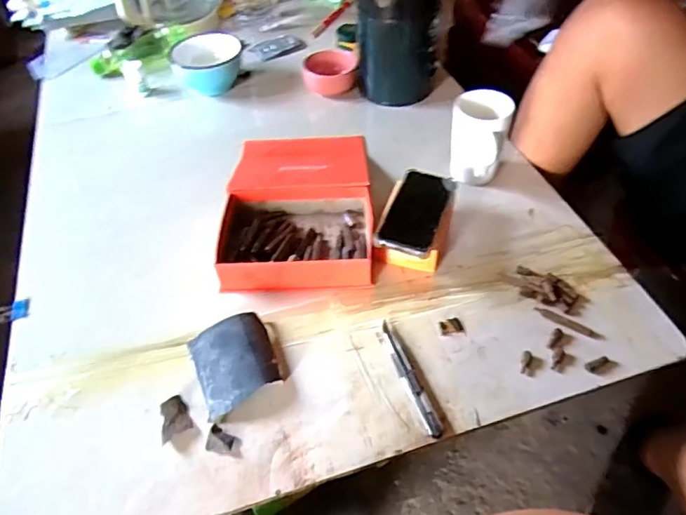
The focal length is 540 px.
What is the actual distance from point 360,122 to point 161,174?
38.0 centimetres

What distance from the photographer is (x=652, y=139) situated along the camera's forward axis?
2.643 ft

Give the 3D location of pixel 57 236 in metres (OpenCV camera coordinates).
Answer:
(-0.432, -0.032, 0.809)

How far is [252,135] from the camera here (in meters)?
1.021

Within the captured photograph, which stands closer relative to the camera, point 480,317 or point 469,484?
point 480,317

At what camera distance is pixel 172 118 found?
1022mm

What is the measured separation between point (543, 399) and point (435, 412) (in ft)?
0.408

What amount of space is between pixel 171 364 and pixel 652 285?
3.260 feet

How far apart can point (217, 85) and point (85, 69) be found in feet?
0.977

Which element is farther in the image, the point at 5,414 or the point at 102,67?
the point at 102,67

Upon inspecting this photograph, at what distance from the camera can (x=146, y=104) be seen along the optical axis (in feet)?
3.397

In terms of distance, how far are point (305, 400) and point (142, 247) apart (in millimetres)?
398

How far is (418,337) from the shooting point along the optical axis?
66.0cm

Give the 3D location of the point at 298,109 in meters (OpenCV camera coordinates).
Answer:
(-0.088, -0.292, 1.059)

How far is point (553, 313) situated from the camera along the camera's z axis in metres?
0.667

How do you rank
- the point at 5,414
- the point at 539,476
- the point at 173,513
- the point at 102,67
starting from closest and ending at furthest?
1. the point at 173,513
2. the point at 5,414
3. the point at 539,476
4. the point at 102,67

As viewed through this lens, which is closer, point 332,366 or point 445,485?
point 332,366

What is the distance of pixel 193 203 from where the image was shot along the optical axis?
925mm

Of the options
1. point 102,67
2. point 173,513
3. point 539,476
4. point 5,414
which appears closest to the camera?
point 173,513

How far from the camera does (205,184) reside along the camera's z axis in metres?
0.947

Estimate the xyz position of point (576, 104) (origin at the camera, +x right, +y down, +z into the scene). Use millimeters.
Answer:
(345, -225, 791)

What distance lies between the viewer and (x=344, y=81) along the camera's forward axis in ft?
3.382

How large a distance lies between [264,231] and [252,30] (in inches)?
26.62
